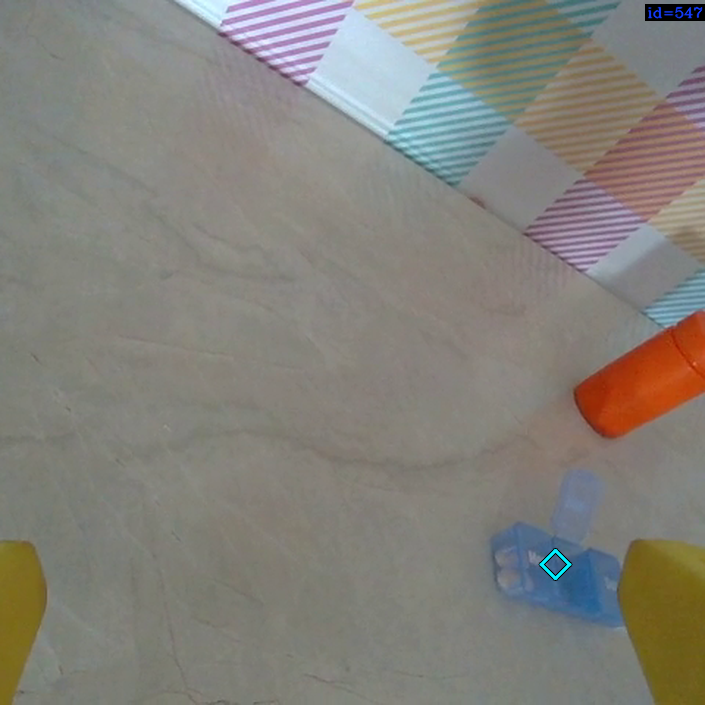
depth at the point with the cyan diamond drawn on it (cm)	32
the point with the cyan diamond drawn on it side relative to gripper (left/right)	right
